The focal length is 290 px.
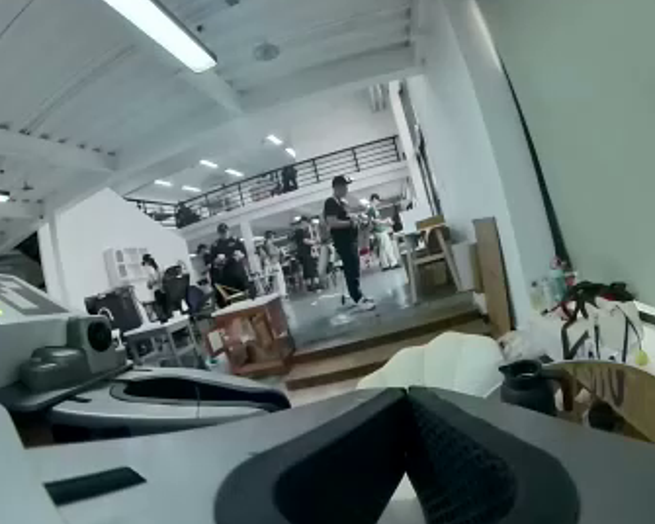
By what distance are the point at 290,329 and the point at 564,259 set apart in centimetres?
297.1

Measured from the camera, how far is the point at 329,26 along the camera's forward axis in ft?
7.015

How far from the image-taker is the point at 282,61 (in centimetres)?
253.6

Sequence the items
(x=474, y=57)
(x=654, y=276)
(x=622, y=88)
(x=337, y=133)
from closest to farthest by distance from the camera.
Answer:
(x=622, y=88), (x=654, y=276), (x=474, y=57), (x=337, y=133)

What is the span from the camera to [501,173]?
1.528 meters

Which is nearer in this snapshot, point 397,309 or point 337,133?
point 397,309

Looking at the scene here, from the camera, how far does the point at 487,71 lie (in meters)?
1.475

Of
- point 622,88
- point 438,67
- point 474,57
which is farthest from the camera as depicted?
point 438,67

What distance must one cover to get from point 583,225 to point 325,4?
236.5 cm

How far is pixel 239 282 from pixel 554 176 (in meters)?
4.333

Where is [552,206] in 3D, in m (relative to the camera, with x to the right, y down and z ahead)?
(1.307, -0.331, 1.409)

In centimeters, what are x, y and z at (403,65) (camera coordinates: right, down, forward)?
(66.5, -195.1, 254.0)

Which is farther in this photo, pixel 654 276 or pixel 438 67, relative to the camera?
pixel 438 67

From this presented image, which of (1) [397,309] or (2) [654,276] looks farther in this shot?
(1) [397,309]

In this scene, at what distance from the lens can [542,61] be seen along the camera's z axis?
1.022 meters

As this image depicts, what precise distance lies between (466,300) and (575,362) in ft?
6.568

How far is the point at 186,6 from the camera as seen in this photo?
1642mm

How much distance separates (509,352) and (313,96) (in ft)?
9.360

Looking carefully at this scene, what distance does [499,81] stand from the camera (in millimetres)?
1459

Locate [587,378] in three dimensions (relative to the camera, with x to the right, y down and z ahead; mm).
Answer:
(900, 444, 770)

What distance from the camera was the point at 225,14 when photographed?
1812 mm

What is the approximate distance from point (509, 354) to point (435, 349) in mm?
420

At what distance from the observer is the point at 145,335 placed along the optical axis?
3431 millimetres
